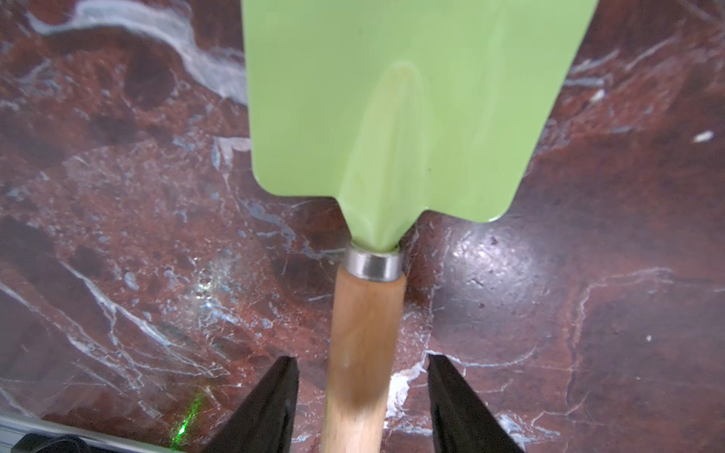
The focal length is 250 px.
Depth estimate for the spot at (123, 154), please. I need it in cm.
8.4 cm from the camera.
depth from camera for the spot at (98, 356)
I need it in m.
Looks like 0.136 m.
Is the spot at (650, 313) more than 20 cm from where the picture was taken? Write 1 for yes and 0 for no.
0
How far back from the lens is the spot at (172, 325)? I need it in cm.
About 11.9 cm from the camera.
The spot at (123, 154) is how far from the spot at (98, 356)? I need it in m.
Roughly 0.120 m.
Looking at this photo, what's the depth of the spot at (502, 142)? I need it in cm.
6.6 cm or so.
